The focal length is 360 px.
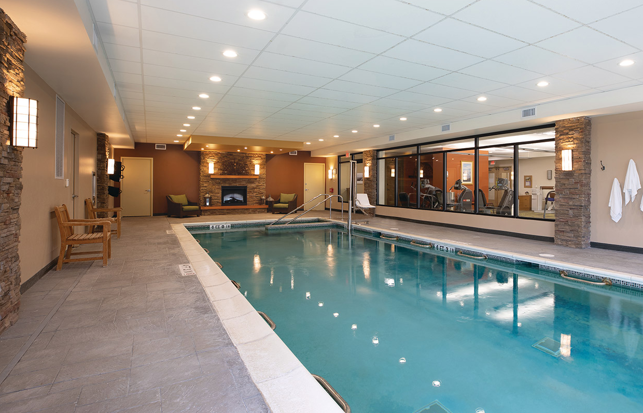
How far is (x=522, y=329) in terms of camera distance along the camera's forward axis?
3313 millimetres

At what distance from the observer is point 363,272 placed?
5.50 metres

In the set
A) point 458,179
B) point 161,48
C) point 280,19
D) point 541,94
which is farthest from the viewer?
point 458,179

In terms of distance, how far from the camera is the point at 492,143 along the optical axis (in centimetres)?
864

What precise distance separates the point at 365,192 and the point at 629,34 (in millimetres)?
9614

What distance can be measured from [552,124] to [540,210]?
25.0 ft

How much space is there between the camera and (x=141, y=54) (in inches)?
165

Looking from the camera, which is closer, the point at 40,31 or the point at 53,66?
the point at 40,31

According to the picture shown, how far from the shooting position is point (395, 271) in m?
5.57

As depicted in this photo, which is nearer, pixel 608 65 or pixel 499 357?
pixel 499 357

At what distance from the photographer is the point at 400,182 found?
11931 mm

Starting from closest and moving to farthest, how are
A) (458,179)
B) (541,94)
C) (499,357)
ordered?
(499,357) < (541,94) < (458,179)

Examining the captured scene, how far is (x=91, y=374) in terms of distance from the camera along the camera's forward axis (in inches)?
83.9

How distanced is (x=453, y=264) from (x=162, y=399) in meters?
5.17

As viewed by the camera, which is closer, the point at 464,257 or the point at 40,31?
the point at 40,31

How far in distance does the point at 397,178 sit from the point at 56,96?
30.7ft

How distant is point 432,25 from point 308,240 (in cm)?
594

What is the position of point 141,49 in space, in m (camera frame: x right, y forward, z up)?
(-2.01, 4.06, 1.76)

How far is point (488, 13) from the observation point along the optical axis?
3.09 m

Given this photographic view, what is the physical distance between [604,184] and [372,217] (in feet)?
22.5

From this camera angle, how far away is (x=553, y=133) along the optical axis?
745cm

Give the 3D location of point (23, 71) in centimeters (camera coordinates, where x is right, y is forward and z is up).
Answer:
(-248, 305, 112)

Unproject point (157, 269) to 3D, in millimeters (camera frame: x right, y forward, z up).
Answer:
(-2166, 4772, -839)
